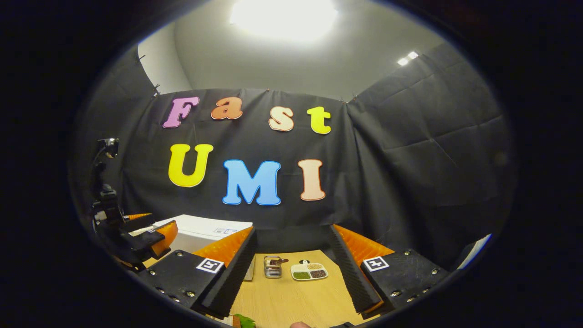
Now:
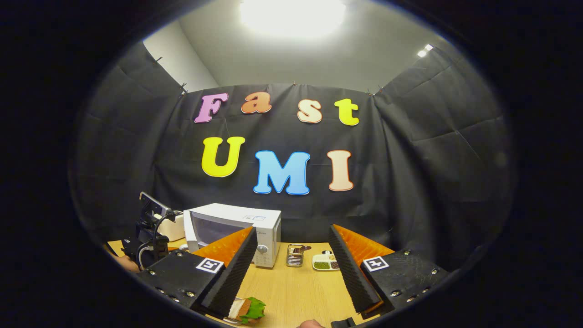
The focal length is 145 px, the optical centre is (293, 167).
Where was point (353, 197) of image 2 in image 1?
[325, 206]
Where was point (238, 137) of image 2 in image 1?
[207, 144]
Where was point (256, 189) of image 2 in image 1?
[225, 200]
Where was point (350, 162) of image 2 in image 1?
[321, 171]
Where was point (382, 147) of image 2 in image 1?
[354, 156]
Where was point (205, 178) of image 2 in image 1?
[173, 188]
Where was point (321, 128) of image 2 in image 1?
[292, 136]
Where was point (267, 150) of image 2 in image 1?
[236, 159]
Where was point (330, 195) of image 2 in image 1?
[302, 205]
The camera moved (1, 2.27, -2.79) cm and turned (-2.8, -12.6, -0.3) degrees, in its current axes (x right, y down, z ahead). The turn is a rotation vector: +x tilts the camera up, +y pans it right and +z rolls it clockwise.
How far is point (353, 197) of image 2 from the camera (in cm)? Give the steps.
Match in image 1: (325, 206)
Lens distortion: too large to triangulate
Depth by eye ≈ 86.4 cm
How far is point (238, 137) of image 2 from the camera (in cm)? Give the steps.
Match in image 1: (207, 144)
Lens distortion: too large to triangulate
Depth by eye ≈ 93.1 cm
